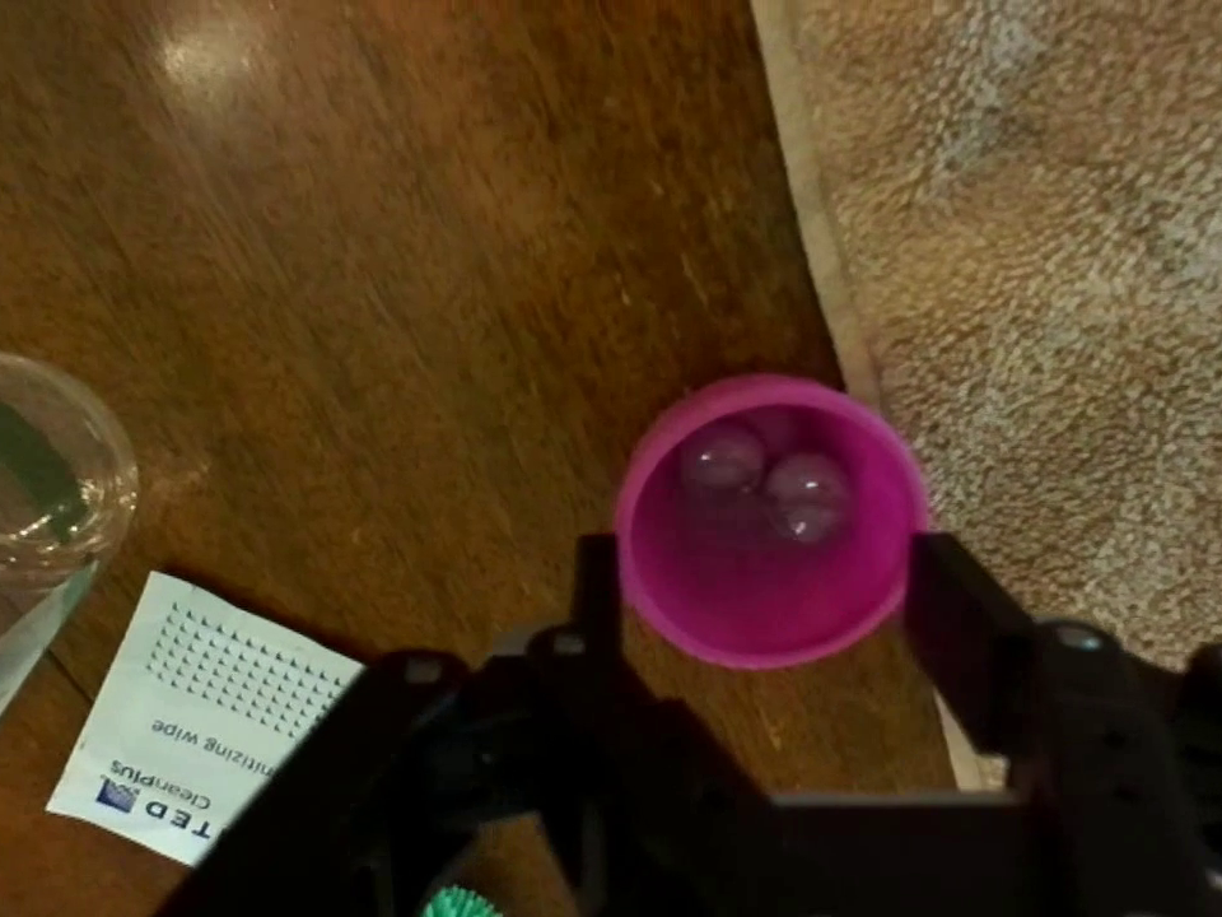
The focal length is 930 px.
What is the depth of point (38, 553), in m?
0.162
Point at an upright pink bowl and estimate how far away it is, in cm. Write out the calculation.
Location: (740, 587)
Edge pixels: (722, 665), (815, 382)
Apparent span = sqrt((815 - 722)**2 + (665 - 382)**2) = 298 px
True span ~ 6.2 cm
Distance = focal length * true span / apparent span = 930 * 6.2 / 298 = 19.3 cm
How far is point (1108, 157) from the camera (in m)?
0.177
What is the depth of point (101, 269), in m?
0.193
